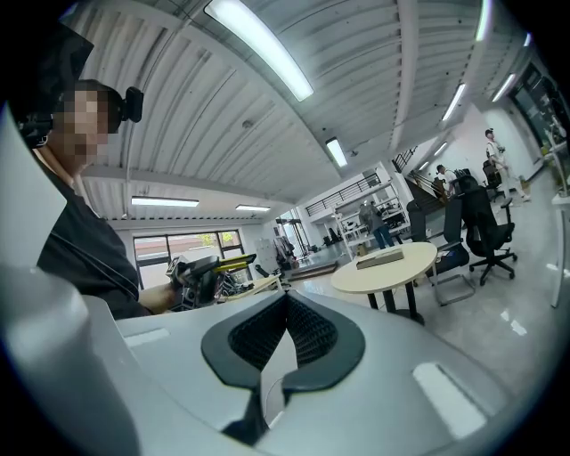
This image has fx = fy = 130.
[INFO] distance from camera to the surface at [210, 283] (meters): 0.31
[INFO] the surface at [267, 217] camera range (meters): 5.73
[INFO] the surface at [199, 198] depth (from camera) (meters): 2.85
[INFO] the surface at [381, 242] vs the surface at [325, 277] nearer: surface at [381, 242]
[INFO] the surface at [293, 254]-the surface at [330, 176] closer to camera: surface at [330, 176]
